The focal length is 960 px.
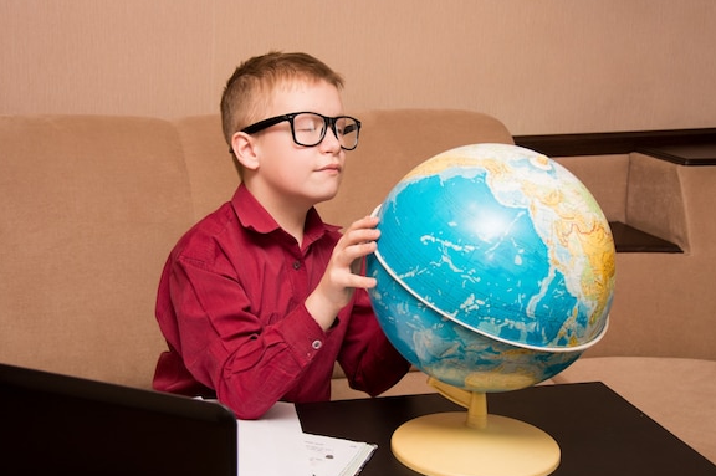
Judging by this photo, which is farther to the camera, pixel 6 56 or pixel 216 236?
pixel 6 56

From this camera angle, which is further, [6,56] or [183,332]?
[6,56]

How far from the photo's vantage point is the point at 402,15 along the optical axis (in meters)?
3.35

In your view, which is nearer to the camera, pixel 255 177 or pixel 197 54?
pixel 255 177

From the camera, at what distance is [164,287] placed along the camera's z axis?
201 centimetres

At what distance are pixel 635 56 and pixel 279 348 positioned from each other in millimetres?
2466

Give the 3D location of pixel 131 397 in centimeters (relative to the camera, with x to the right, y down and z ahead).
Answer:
(-22, 15, 93)

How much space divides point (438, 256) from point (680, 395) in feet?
4.93

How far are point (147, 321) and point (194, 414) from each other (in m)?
1.67

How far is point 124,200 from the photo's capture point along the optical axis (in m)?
2.56

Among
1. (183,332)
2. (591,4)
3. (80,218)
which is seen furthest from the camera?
(591,4)

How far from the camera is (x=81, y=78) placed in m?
3.00

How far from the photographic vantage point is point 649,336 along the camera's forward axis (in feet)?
10.5

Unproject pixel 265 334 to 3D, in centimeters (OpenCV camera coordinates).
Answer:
(-17, 17, 172)

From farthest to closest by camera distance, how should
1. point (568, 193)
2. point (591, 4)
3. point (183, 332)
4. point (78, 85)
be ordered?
point (591, 4) → point (78, 85) → point (183, 332) → point (568, 193)

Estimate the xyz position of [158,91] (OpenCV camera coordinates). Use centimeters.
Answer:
(-64, -47, 309)

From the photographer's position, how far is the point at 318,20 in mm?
3240

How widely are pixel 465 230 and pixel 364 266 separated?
10.3 inches

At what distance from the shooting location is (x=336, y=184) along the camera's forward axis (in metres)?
1.86

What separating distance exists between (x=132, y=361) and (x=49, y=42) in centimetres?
108

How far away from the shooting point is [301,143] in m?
1.86

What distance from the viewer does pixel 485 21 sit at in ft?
11.4

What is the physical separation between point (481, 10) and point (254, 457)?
2313mm
